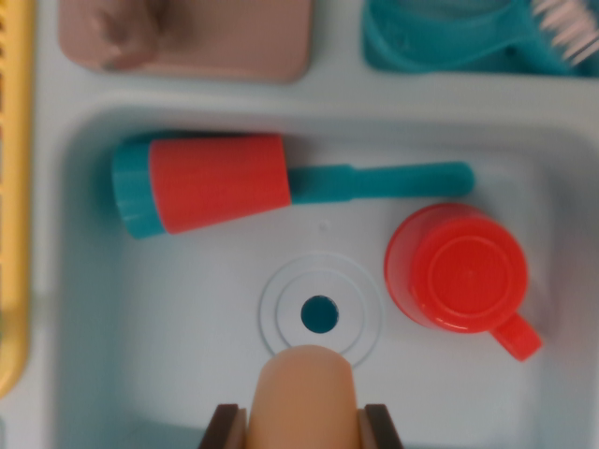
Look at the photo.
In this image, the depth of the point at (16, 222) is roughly 8in.
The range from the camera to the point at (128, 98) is 8in.
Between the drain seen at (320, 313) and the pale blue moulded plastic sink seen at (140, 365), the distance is 3in.
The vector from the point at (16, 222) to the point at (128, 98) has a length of 2in.
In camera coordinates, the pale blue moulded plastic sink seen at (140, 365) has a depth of 11in.
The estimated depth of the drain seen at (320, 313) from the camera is 11in.
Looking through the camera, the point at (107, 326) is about 10in away.
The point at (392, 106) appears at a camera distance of 8in.
